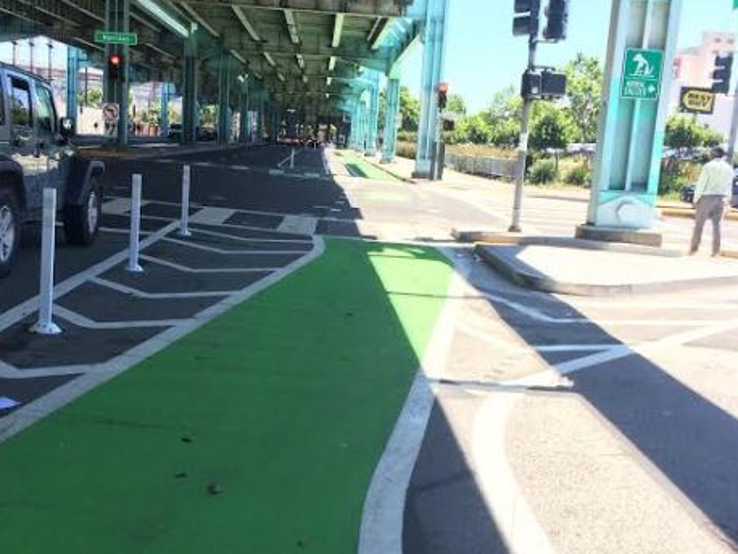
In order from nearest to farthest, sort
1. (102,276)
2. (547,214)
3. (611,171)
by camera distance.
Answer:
(102,276)
(611,171)
(547,214)

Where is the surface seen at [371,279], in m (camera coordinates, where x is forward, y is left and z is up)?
(11.75, -0.03, -0.03)

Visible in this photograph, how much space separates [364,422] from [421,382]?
117cm

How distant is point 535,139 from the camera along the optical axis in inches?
2671

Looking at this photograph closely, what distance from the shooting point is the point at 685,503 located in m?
4.75

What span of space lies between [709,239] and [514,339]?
12.7 meters

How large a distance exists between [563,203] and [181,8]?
2290 centimetres

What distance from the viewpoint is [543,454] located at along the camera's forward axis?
539 cm

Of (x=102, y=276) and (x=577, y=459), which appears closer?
(x=577, y=459)

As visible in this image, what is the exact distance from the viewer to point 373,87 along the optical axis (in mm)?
78521

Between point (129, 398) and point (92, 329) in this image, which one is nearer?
point (129, 398)

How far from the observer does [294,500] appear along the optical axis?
14.5 feet

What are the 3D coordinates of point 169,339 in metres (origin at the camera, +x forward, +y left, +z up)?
(7.51, 1.60, -0.50)

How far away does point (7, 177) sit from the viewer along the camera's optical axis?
9207 millimetres

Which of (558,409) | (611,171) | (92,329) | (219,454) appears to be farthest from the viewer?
(611,171)

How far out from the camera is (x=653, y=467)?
208 inches

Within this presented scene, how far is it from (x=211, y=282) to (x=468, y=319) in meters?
2.94

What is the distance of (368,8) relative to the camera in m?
35.6

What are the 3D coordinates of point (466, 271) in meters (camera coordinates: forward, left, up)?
(13.31, -1.37, 0.08)

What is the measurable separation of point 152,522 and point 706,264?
39.8 feet

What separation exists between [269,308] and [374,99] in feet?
232

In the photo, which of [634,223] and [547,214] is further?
[547,214]

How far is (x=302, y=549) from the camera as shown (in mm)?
3879
